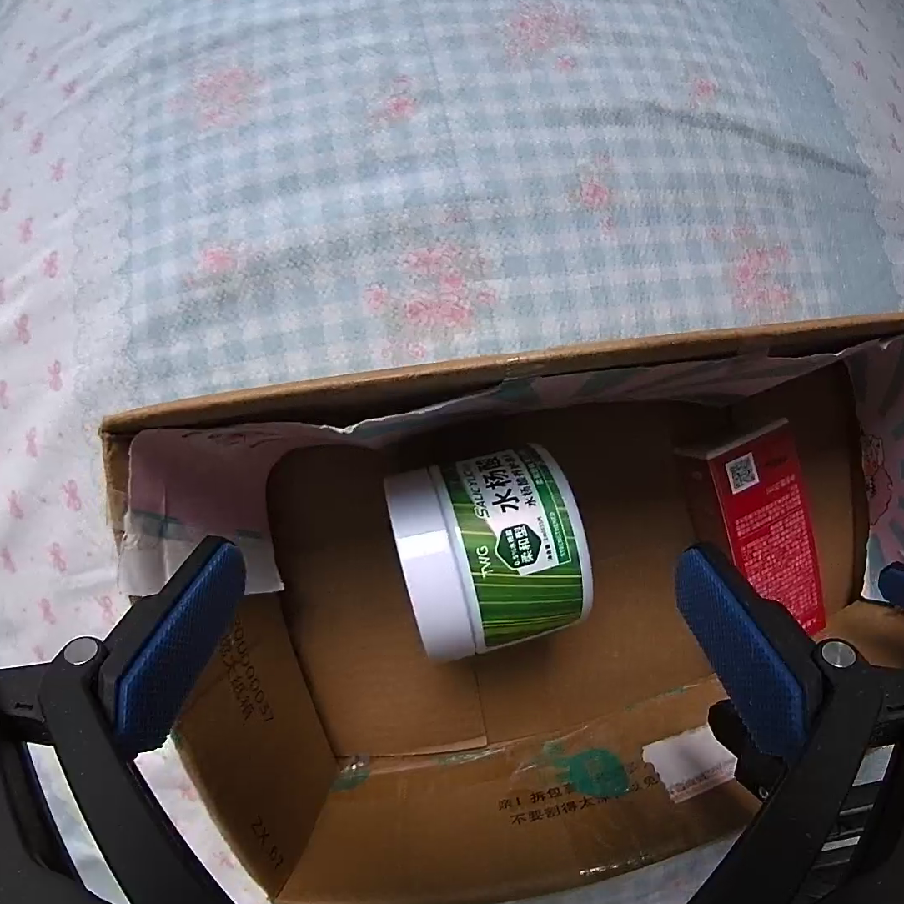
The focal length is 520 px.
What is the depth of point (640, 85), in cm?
21.9
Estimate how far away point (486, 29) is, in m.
0.216
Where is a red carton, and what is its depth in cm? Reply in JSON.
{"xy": [746, 487], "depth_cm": 17.7}
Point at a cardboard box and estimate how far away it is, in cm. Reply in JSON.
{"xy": [362, 774], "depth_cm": 18.2}
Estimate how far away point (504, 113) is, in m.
0.215
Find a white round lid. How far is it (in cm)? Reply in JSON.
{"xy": [418, 518], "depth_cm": 14.4}
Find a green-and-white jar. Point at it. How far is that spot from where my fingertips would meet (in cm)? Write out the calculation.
Where the fingertips would meet: pixel (461, 531), depth: about 13.1 cm
Green-and-white jar: pixel (492, 544), depth: about 14.2 cm
Forward = object depth - fingertip depth = 14.2 - 13.1 = 1.1 cm
Right of the fingertips: about 0.9 cm
Down from the fingertips: about 0.7 cm
Straight-line distance = sqrt(forward^2 + right^2 + down^2) = sqrt(1.1^2 + 0.9^2 + 0.7^2) = 1.6 cm
